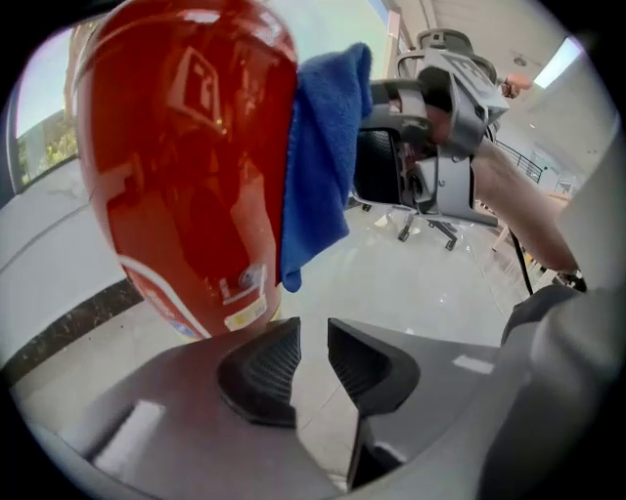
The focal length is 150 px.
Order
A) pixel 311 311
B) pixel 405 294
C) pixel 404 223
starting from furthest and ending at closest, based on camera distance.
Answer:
pixel 404 223, pixel 405 294, pixel 311 311

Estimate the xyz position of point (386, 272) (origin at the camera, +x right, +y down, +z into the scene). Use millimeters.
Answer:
(280, 95, 511)

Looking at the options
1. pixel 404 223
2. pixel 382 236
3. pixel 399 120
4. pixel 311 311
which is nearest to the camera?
pixel 399 120

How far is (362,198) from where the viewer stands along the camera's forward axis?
0.450 ft

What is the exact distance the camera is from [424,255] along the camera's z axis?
0.64 meters

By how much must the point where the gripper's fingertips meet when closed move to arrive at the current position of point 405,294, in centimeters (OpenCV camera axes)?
(30.9, 10.6, 32.9)

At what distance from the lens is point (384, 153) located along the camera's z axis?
108mm

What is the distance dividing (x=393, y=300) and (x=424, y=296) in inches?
5.85

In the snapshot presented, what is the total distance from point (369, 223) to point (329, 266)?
1.543ft

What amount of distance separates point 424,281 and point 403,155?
58.8 cm

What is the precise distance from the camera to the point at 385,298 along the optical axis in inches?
16.48

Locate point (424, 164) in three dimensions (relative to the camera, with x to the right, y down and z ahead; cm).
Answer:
(7.7, -5.7, 7.9)

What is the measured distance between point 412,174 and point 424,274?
60.9 cm

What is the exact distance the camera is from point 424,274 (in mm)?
528

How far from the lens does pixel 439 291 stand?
0.46 m

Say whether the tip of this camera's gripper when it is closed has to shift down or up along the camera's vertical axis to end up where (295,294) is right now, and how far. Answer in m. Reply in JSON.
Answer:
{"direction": "down", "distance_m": 0.074}

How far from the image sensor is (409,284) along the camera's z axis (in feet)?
1.56

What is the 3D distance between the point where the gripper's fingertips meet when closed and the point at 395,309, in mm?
396

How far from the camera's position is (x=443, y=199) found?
77mm

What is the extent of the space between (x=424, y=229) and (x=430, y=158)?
113.2 centimetres

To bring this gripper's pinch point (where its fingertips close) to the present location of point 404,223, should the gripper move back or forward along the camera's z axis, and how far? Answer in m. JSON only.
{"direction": "forward", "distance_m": 0.816}

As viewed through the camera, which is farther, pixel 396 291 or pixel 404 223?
pixel 404 223

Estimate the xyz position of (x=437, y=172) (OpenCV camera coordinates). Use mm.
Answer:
(85, -51, 75)

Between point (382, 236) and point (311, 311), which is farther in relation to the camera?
point (382, 236)

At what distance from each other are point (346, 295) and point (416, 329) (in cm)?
23.1

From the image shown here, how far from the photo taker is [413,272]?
0.53m
